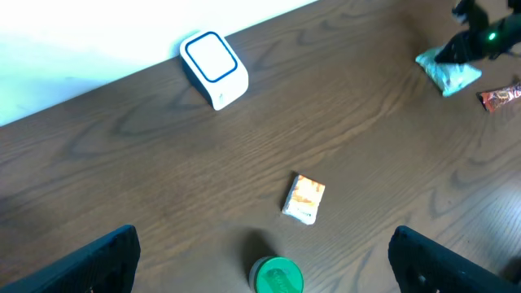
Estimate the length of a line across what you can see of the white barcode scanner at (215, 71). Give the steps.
Real span ≈ 13.8 cm
Edges: (191, 36), (235, 99)
Span in the image = sqrt((235 - 191)^2 + (99 - 36)^2) = 77 px
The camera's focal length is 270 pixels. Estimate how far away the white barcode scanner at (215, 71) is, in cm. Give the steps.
Depth = focal length * real span / span in the image = 270 * 13.8 / 77 = 48.4 cm
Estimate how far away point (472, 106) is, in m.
0.649
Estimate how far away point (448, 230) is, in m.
0.515
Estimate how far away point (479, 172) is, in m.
0.579
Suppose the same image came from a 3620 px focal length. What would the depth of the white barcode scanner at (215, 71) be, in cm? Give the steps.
Depth = focal length * real span / span in the image = 3620 * 13.8 / 77 = 648.8 cm
